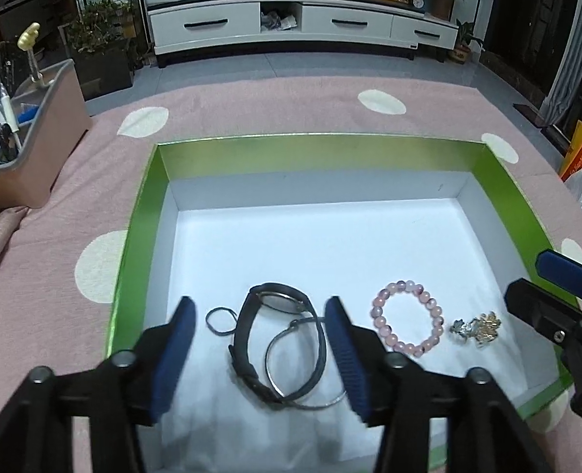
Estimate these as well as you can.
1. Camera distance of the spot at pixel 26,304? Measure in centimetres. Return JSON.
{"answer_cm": 17.3}
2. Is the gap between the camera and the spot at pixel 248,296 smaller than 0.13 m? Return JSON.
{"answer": false}
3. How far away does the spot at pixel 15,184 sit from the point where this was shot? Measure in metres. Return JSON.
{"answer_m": 0.197}
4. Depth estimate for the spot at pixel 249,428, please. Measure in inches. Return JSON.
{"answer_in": 5.9}
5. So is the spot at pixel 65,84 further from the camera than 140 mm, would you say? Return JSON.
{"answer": true}
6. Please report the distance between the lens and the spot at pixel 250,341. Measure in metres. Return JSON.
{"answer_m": 0.182}
